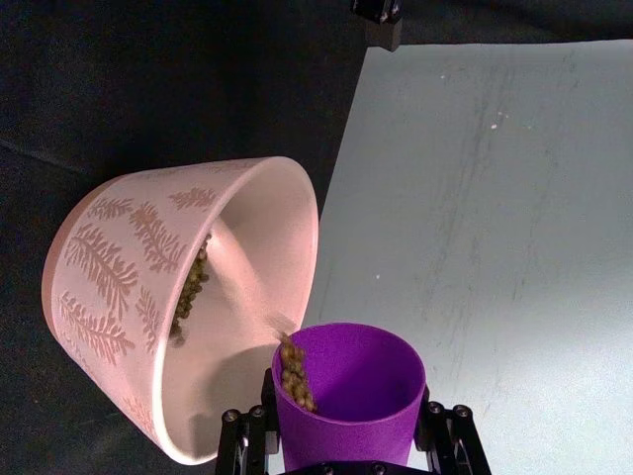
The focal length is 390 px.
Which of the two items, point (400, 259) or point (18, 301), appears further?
point (400, 259)

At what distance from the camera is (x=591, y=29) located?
2.001ft

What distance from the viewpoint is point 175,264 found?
0.399 ft

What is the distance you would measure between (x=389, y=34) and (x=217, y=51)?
10.0 cm

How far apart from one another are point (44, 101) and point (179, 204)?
0.223ft

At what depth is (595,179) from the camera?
25.90 inches

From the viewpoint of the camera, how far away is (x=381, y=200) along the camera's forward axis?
29.62 inches

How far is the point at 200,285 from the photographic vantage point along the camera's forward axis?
0.234 metres

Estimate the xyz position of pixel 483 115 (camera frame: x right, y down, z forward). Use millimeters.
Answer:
(313, -229, 724)

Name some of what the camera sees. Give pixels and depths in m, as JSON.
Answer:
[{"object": "cup", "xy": [346, 392], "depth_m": 0.166}]

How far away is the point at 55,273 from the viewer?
154 millimetres

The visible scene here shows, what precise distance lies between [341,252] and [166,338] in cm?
64.7

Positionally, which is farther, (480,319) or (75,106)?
(480,319)

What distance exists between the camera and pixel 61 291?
15.1 cm

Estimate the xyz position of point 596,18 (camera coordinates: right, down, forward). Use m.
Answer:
(0.438, -0.343, 0.603)

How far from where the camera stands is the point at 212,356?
219 mm

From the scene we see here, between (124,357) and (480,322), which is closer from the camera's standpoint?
(124,357)

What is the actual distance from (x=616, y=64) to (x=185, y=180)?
82.9 cm
